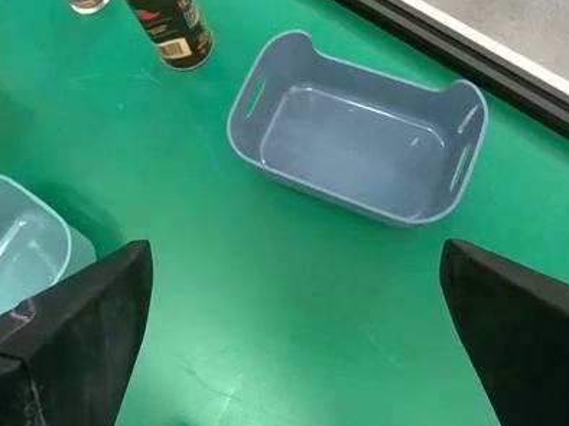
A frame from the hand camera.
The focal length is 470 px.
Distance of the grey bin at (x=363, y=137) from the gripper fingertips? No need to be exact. 26 centimeters.
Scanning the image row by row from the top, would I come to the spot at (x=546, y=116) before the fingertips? Yes.
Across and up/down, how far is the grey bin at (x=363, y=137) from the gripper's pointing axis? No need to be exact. Right: 6 centimeters, down: 4 centimeters.
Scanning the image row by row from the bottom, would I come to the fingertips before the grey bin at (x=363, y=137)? Yes.
